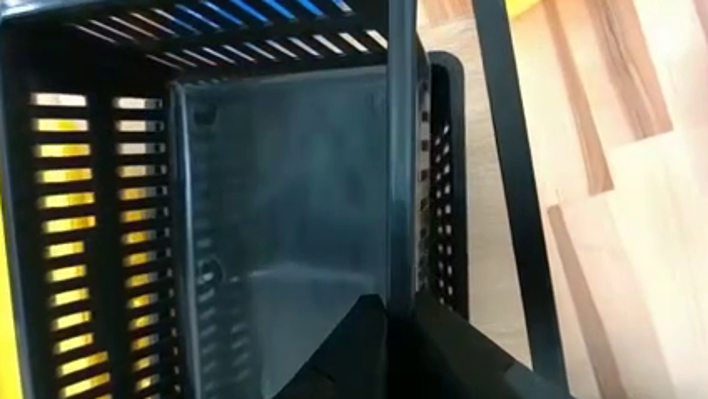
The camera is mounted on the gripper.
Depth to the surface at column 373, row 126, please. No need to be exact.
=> Its depth is about 15 centimeters.
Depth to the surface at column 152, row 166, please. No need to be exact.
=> Its depth is about 17 centimeters.
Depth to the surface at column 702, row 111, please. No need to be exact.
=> Its depth is about 34 centimeters.
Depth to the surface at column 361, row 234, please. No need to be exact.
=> Its depth is about 16 centimeters.
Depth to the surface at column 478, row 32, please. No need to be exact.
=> Its depth is about 20 centimeters.
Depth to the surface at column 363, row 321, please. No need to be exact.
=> Its depth is about 9 centimeters.
